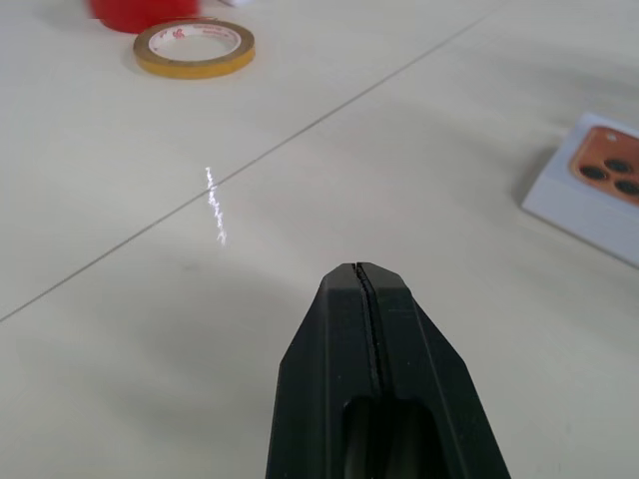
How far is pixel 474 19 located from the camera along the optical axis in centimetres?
43.6

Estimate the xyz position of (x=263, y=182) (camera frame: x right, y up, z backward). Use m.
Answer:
(-0.035, 0.036, -0.241)

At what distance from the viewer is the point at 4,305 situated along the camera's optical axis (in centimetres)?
17.9

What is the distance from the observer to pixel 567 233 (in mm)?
225

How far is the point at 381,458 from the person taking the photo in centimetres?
6.2

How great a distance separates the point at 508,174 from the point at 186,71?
0.843 feet

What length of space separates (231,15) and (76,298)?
34.5 centimetres

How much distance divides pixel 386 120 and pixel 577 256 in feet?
0.511

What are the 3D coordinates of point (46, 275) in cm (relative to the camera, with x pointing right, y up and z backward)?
(-13.3, -1.7, -19.0)

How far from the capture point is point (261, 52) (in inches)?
14.00

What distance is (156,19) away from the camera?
37.8 centimetres

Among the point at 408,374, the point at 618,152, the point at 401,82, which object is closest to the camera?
the point at 408,374

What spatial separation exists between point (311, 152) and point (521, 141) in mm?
151

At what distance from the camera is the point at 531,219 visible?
23.0 cm

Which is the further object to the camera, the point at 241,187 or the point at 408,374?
the point at 241,187

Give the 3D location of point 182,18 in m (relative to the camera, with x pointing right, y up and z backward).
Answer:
(-0.138, 0.224, -0.391)

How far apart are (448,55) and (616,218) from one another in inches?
8.88

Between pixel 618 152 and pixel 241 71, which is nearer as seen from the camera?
pixel 618 152

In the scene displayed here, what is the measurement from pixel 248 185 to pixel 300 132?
66 millimetres

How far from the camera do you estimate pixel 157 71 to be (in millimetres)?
318

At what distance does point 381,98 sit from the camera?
1.024 feet

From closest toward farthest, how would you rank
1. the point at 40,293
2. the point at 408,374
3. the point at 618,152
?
the point at 408,374, the point at 40,293, the point at 618,152
